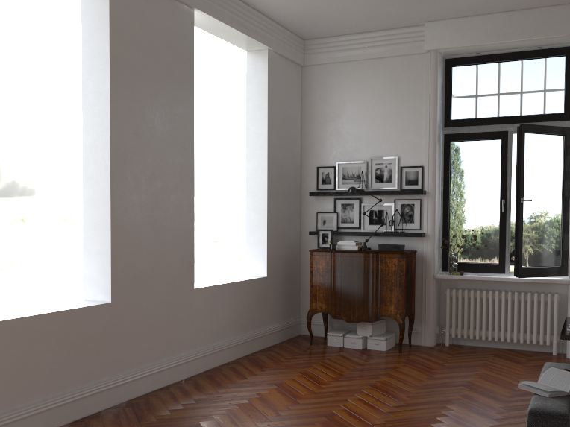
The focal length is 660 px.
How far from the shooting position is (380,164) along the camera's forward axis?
28.0 ft

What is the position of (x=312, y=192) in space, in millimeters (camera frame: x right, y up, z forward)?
(369, 273, 8785)

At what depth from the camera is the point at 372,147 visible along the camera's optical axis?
28.3ft

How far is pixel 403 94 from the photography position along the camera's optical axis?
8.47m

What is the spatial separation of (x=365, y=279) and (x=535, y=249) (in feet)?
6.46

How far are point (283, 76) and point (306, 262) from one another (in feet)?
8.14

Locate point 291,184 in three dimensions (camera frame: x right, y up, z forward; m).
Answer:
(0.08, 0.38, 8.77)

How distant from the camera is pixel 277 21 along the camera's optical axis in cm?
822

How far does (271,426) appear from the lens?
4.95m

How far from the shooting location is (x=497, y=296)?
8052 mm

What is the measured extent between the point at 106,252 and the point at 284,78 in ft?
13.1

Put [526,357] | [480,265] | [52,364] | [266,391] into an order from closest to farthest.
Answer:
1. [52,364]
2. [266,391]
3. [526,357]
4. [480,265]

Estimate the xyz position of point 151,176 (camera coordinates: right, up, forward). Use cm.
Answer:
(-121, 34, 600)

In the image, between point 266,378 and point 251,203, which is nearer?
point 266,378

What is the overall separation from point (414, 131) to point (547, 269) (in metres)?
2.31

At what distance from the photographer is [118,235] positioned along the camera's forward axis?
18.3ft

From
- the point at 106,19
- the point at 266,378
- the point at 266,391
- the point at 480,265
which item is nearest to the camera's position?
the point at 106,19

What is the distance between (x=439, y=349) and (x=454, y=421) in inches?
118

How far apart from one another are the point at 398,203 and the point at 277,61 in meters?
2.34

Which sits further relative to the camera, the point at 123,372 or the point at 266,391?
the point at 266,391

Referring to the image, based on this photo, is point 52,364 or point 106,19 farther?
point 106,19

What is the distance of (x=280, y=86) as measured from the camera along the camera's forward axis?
8.48 m

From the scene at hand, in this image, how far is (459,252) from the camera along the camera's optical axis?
8419mm
